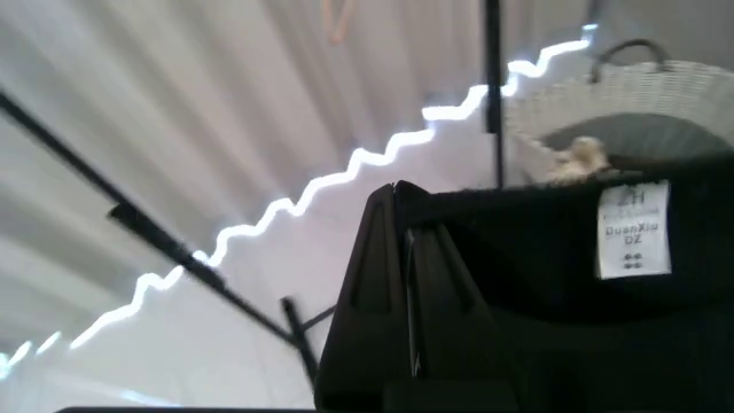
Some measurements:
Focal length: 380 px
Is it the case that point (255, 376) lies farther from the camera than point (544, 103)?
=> yes
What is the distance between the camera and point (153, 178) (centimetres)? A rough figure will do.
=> Depth: 122cm.
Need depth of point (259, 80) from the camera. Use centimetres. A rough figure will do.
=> 115cm or so.
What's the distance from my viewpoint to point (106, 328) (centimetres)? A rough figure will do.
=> 136cm, roughly.
